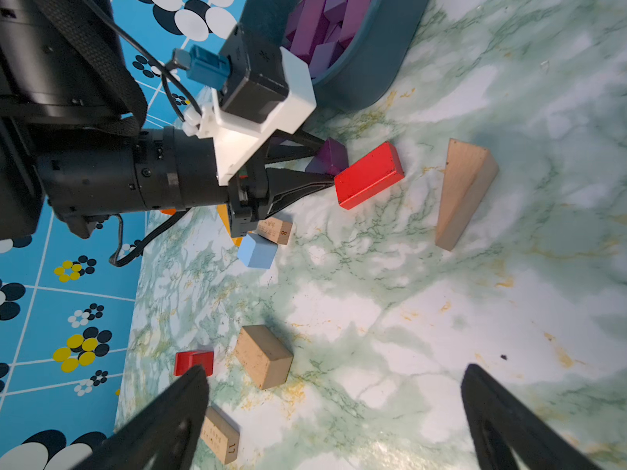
the tan block @ (261, 353) depth (from camera): 24 cm
the tan block @ (261, 353) lateral offset from the gripper axis: Left 6 cm
camera-to-purple cube @ (329, 162) distance: 25 cm
lateral and vertical TCP move to the purple brick @ (314, 23): Left 2 cm; up 14 cm
planar TCP move to the purple cube @ (329, 162): Right 0 cm; up 3 cm
